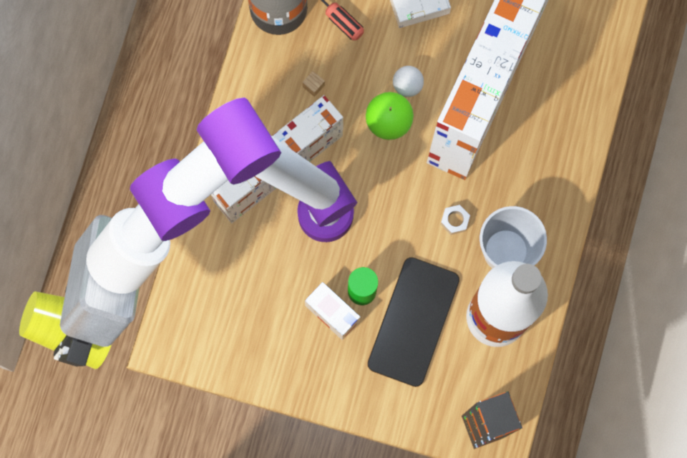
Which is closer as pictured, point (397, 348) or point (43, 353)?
point (397, 348)

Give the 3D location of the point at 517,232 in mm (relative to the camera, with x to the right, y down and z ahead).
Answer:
(220, 5, 1907)

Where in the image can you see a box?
(332, 310)

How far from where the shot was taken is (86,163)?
281.5 centimetres

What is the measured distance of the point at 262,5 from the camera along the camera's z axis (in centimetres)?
186.2

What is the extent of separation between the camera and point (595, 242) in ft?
9.164

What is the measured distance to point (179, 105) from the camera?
9.312ft

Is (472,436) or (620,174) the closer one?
(472,436)

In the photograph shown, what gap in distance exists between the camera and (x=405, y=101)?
6.234ft

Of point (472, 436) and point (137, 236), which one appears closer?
point (137, 236)

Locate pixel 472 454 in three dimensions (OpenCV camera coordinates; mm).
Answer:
(159, 278, 1861)

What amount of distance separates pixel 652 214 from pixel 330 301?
0.963 metres

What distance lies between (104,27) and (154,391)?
2.168 feet

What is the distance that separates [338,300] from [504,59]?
0.358m

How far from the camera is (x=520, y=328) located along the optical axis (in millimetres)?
1725

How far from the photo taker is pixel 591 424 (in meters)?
2.641

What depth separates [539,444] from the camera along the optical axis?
8.924 ft

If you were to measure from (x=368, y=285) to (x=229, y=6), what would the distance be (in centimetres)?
118.8

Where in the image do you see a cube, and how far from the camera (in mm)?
(313, 84), 1930 mm
